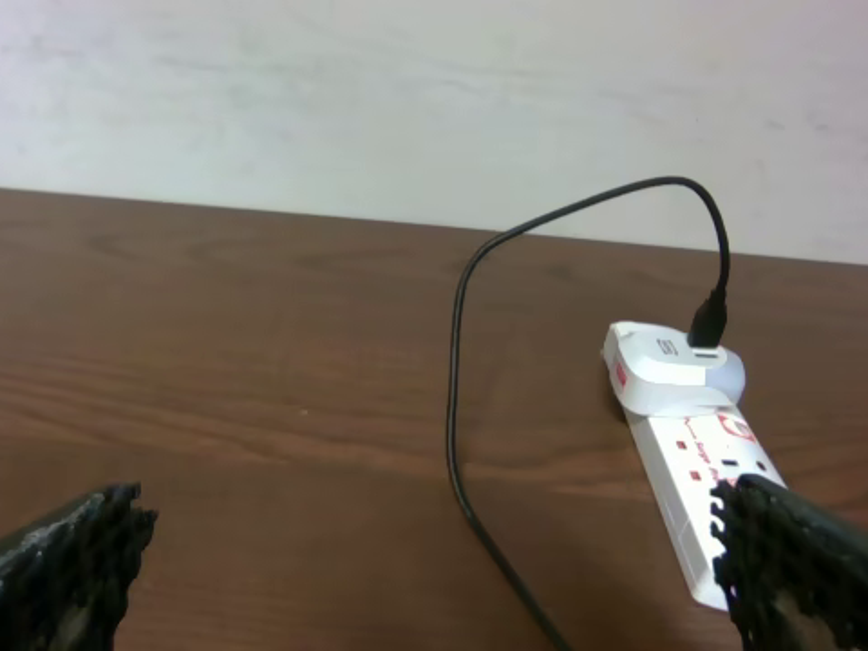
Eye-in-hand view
Prompt: With axes x right, y down, z forward, give the vector in cm that goes from the camera to the white adapter.
Response: (14.4, 3.3, 32.2)

Prompt: Find the black plug in the camera frame (x right, y down, z forward) and report its coordinates in cm.
Response: (16.8, -0.3, 33.6)

